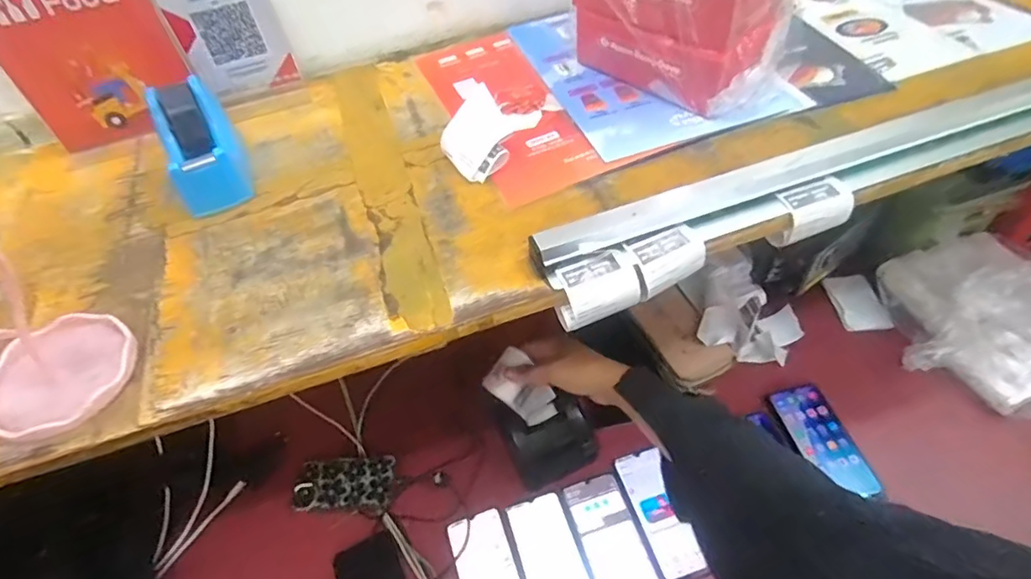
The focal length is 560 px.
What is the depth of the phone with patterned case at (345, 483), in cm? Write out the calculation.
Opposite edges: (294, 484), (398, 484)
Physical size across the line of sight ≈ 14.4 cm
Apparent size = 398 − 294 = 104 px
Distance = focal length × physical size / apparent size = 560 × 14.4 / 104 = 77.5 cm
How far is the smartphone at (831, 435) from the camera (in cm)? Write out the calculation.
Opposite edges: (788, 388), (864, 497)
Physical size across the line of sight ≈ 18.1 cm
Apparent size = √((864 − 788)² + (497 − 388)²) = 133 px
Distance = focal length × physical size / apparent size = 560 × 18.1 / 133 = 76.2 cm
